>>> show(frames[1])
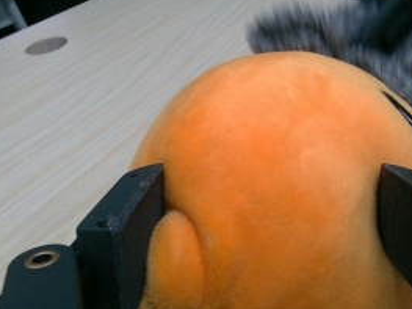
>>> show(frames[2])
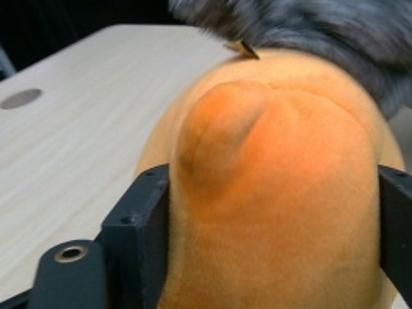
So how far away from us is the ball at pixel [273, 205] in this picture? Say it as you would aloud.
seven centimetres
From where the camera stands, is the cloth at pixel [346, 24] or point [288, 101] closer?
point [288, 101]
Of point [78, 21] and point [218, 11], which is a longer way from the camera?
point [78, 21]
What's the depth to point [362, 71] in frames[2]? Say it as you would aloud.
thirteen centimetres
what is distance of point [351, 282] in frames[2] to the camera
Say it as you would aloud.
eight centimetres
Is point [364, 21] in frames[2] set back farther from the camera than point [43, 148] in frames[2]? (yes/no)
no
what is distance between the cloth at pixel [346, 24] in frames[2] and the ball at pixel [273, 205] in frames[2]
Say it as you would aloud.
nine centimetres
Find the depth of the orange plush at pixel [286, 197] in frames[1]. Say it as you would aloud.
eight centimetres
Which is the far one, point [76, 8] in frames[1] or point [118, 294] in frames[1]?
point [76, 8] in frames[1]
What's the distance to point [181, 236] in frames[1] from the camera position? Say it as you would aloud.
eight centimetres
